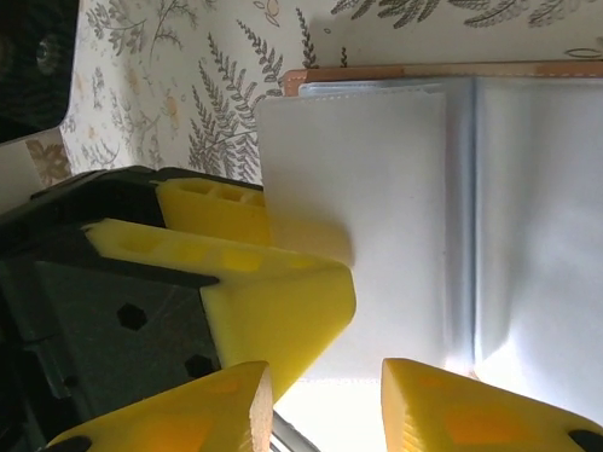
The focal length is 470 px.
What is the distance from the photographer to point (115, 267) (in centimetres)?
9.8

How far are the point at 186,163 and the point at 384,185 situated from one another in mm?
199

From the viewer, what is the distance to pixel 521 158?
0.379 feet

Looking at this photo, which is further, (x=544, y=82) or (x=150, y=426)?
(x=544, y=82)

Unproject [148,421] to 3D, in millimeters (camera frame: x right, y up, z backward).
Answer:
(-22, -28, -71)

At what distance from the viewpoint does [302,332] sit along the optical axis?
11.0 cm

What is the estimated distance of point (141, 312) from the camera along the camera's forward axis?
0.319ft

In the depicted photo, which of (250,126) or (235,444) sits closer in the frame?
(235,444)

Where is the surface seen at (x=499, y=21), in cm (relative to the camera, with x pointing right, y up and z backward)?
(5.2, 5.4, -11.8)

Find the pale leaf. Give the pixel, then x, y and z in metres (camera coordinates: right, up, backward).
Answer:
(354, 179), at (0.015, 0.013, -0.130)

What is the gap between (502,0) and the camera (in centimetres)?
11.6

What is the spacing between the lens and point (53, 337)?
0.345ft

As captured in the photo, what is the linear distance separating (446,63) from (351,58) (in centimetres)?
4.0

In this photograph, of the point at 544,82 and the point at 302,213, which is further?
the point at 302,213

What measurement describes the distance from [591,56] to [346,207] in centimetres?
7.2

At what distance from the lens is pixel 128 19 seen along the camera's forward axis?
30.2 centimetres

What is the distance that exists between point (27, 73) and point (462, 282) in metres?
0.131

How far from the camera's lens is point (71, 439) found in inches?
2.61
